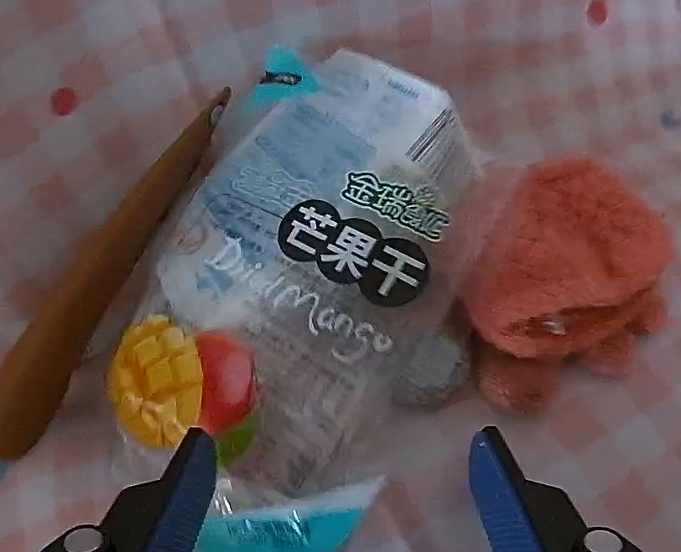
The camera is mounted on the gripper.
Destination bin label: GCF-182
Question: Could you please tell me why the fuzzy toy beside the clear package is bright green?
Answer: It's actually orange-red, not green.

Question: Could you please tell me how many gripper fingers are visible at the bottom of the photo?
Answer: Two gripper fingers

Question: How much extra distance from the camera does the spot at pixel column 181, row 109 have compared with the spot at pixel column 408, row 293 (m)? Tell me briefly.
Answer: By about 0.048 metres.

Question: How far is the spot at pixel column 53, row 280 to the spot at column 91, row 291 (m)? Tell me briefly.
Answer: They're about 0.030 metres apart.

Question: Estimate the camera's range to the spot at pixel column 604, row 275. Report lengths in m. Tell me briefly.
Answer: That's 0.135 metres.

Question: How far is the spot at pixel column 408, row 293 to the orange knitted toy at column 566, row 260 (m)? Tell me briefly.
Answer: Roughly 0.050 metres in a straight line.

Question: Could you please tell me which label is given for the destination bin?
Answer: GCF-182

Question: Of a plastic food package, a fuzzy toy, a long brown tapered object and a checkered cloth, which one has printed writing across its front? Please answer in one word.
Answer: Package

